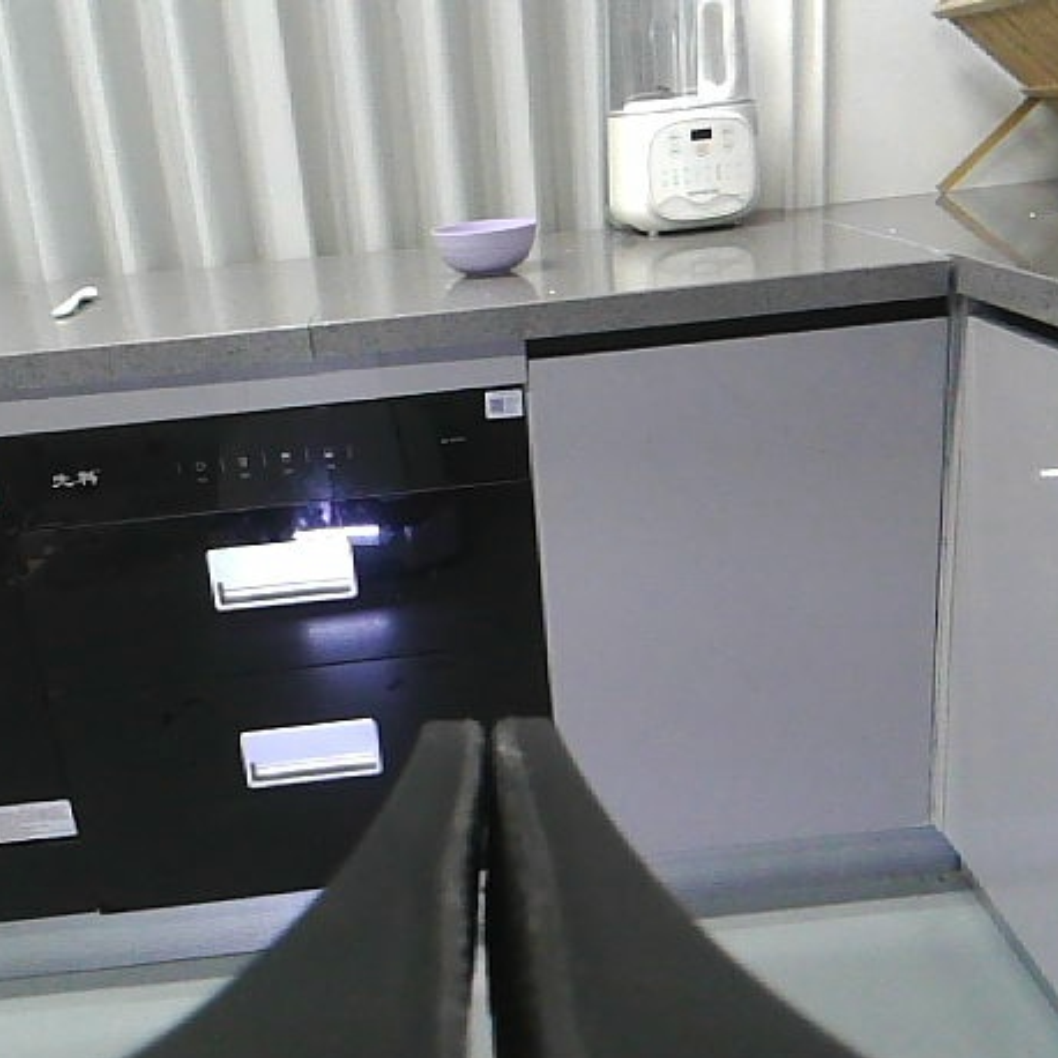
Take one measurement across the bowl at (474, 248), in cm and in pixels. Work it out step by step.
Real size ≈ 11.4 cm
Edges: (441, 251), (533, 245)
Size in pixels = √((533 − 441)² + (251 − 245)²) = 92 px
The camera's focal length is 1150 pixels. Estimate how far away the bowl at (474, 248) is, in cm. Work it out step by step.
Distance from the camera = focal length × real size ÷ size in pixels = 1150 × 11.4 ÷ 92 = 142.5 cm
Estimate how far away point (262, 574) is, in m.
1.327
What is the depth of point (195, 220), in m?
1.809
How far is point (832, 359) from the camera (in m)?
1.261
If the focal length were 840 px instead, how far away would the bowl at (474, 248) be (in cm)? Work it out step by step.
Distance from the camera = focal length × real size ÷ size in pixels = 840 × 11.4 ÷ 92 = 104.1 cm
